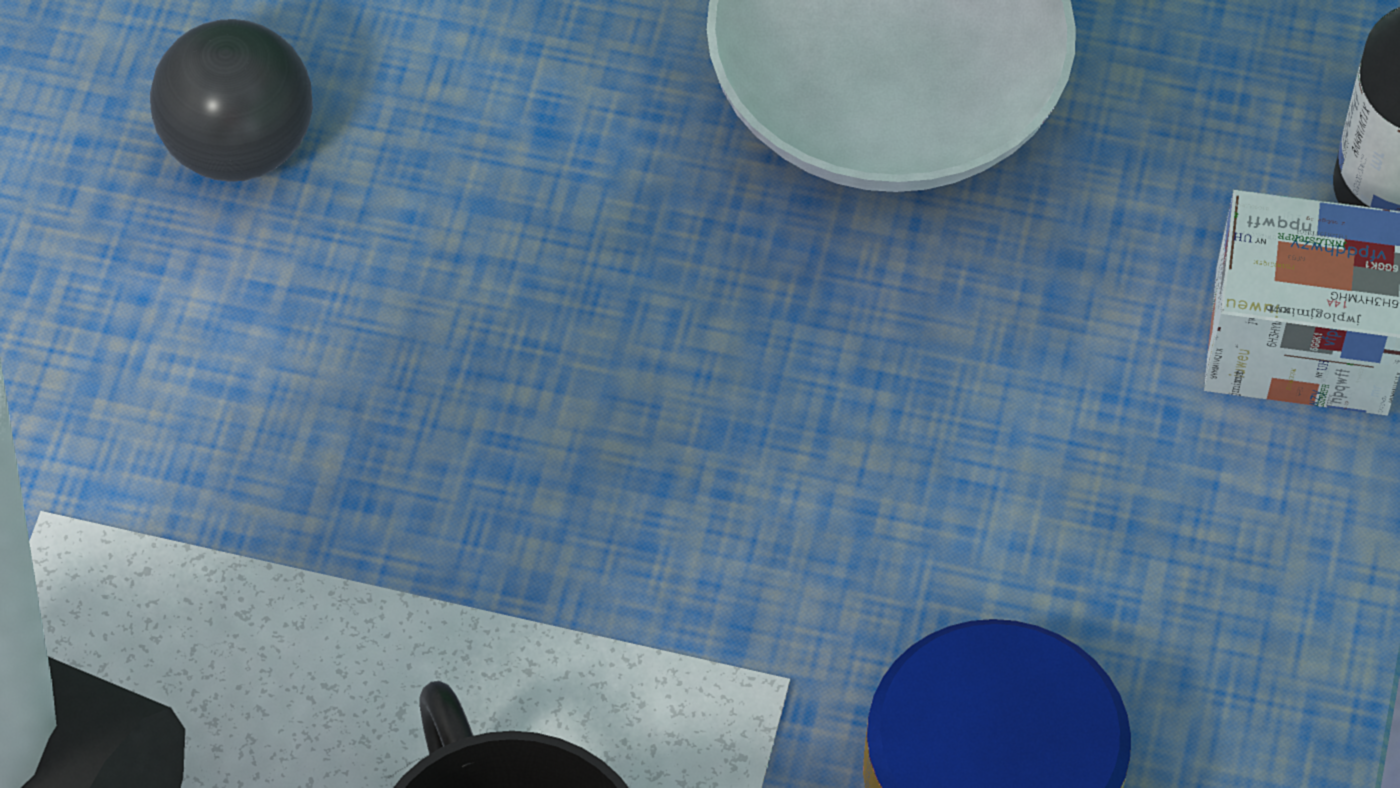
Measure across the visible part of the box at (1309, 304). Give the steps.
Actual size ≈ 7.0 cm
Edges: (1297, 402), (1323, 201)
Size in the image = √((1323 - 1297)² + (402 - 201)²) = 203 px
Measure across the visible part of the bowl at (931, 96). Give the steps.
Actual size ≈ 11.7 cm
Edges: (726, 96), (1059, 96)
Size in the image = 1059 - 726 = 333 px
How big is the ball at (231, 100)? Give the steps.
Actual size ≈ 5.6 cm
Edges: (174, 42), (288, 157)
Size in the image = √((288 - 174)² + (157 - 42)²) = 162 px
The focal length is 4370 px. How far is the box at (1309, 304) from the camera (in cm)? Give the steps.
Distance from the camera = focal length · actual size / size in the image = 4370 · 7.0 / 203 = 150.7 cm
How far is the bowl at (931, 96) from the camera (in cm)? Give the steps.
Distance from the camera = focal length · actual size / size in the image = 4370 · 11.7 / 333 = 153.5 cm
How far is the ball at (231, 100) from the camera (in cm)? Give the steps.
Distance from the camera = focal length · actual size / size in the image = 4370 · 5.6 / 162 = 151.1 cm
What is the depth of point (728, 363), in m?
1.511
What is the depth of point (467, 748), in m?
1.340
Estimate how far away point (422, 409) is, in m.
1.499
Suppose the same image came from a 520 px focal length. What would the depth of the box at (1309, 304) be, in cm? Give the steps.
Distance from the camera = focal length · actual size / size in the image = 520 · 7.0 / 203 = 17.9 cm
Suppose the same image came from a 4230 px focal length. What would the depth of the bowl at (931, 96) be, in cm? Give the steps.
Distance from the camera = focal length · actual size / size in the image = 4230 · 11.7 / 333 = 148.6 cm
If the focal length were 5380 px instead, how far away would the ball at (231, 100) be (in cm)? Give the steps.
Distance from the camera = focal length · actual size / size in the image = 5380 · 5.6 / 162 = 186.0 cm
